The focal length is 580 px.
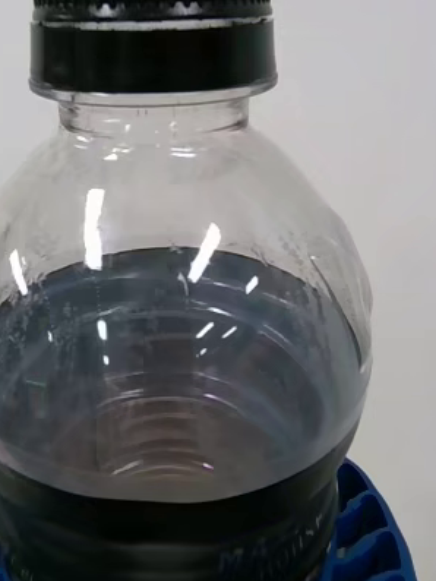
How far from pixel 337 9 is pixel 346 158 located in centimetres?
8.8

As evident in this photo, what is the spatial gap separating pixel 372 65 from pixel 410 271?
129 millimetres

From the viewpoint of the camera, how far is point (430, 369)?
39.5 centimetres

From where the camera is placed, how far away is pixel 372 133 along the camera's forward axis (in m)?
0.361

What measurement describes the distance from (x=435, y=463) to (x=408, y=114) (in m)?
0.236

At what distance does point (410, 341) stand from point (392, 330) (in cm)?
1.4

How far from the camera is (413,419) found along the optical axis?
1.340 ft

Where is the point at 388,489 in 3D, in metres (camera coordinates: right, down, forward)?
(0.122, 0.144, 0.429)

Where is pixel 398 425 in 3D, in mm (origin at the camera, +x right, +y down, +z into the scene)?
(124, 93, 412)

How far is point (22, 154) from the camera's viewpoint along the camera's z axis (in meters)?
0.411

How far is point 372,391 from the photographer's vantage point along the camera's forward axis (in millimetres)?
408

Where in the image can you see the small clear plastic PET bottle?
[160, 395]

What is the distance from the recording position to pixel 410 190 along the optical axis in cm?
36.7

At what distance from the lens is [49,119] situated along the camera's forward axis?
1.318 ft

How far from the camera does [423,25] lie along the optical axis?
0.341 m
